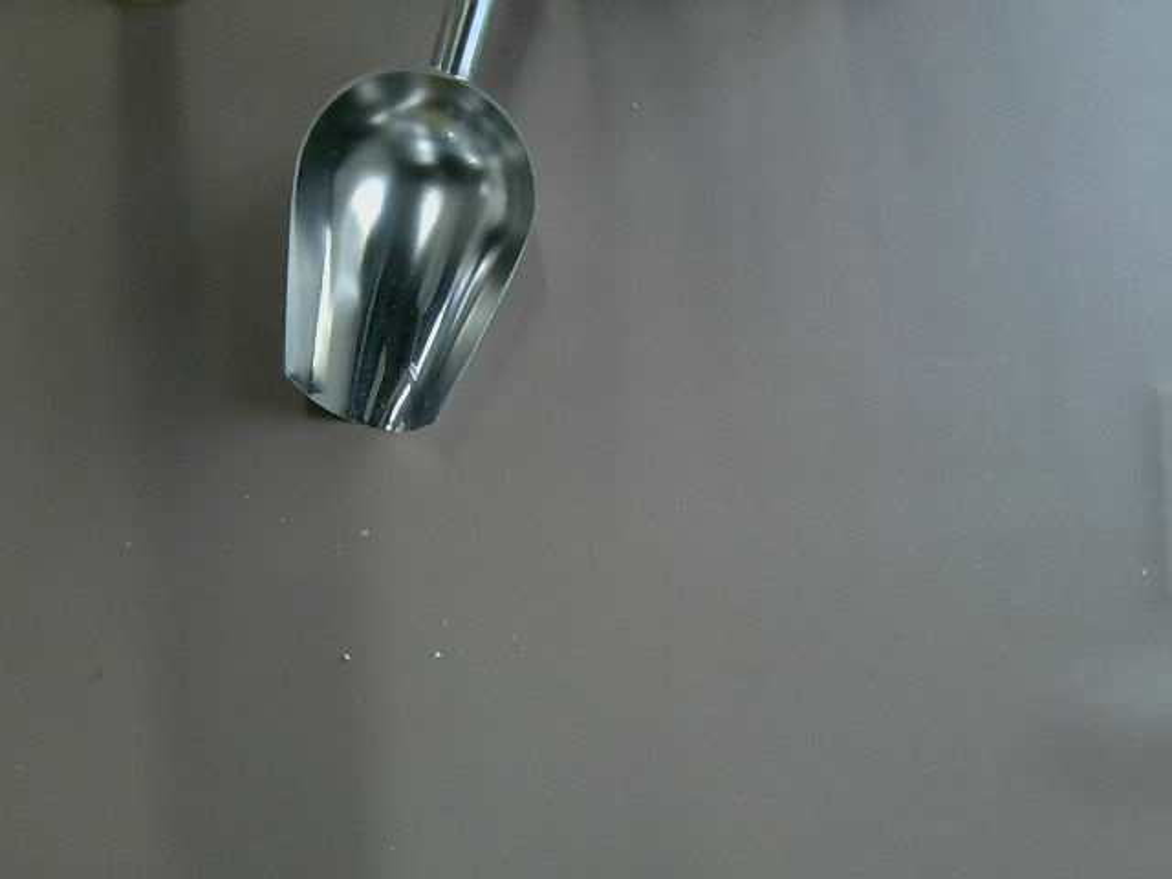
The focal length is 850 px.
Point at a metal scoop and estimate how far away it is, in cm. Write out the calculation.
Location: (407, 248)
Opposite edges: (397, 431), (422, 70)
Size in pixels = √((422 − 397)² + (431 − 70)²) = 362 px
Real size ≈ 14.6 cm
Distance from the camera = focal length × real size ÷ size in pixels = 850 × 14.6 ÷ 362 = 34.3 cm
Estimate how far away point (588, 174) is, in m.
0.388
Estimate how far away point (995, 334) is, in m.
0.399
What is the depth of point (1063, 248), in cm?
40.2
